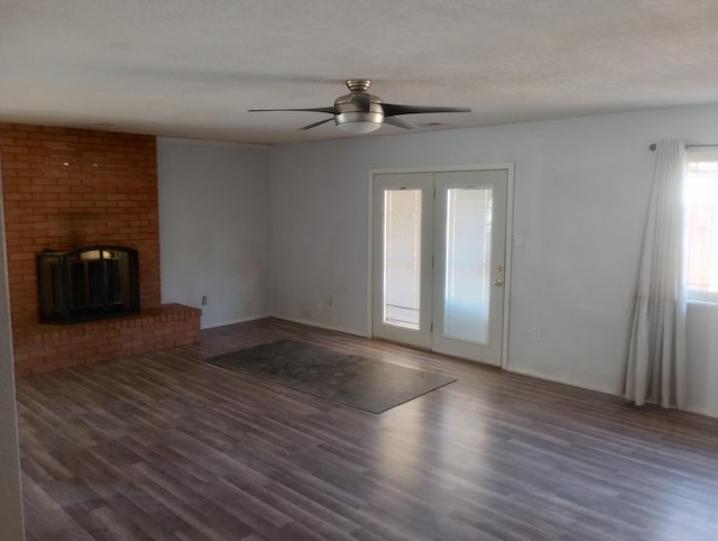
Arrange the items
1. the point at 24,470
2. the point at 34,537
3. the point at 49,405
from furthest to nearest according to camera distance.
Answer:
the point at 49,405
the point at 24,470
the point at 34,537

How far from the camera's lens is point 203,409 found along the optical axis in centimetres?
438

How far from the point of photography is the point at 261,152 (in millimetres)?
7480

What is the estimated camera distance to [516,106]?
4.19m

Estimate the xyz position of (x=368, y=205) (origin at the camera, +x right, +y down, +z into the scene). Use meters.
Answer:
(0.11, -0.75, 6.52)

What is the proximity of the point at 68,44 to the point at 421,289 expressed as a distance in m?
4.25

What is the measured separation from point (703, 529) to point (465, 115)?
327 cm

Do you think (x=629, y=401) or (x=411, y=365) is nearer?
(x=629, y=401)

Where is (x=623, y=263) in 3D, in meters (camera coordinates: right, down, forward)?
(2.18, -0.06, 4.65)

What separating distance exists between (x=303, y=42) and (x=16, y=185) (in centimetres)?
426

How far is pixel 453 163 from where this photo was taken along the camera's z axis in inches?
223

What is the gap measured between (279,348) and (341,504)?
3.23 meters

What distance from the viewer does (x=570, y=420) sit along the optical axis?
13.8ft

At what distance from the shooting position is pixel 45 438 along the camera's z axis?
381 centimetres

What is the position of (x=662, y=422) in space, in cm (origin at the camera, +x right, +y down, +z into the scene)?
(224, 112, 416)

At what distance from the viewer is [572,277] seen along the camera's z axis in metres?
4.95

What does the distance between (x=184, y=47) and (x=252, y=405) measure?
2.82 m

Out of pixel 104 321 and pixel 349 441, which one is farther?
pixel 104 321

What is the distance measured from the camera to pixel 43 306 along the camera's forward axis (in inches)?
221

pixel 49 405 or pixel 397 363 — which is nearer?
pixel 49 405

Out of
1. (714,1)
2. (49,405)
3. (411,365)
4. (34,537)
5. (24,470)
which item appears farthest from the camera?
(411,365)

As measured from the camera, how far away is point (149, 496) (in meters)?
3.09

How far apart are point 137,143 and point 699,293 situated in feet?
18.6
